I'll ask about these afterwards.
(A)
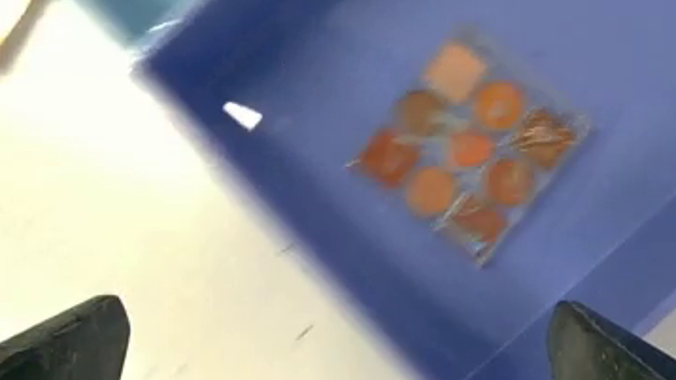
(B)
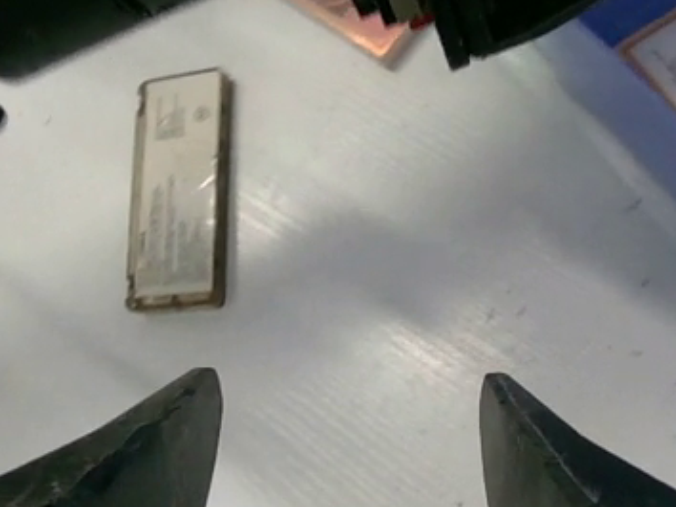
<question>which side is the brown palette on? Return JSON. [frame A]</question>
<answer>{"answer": "right"}</answer>
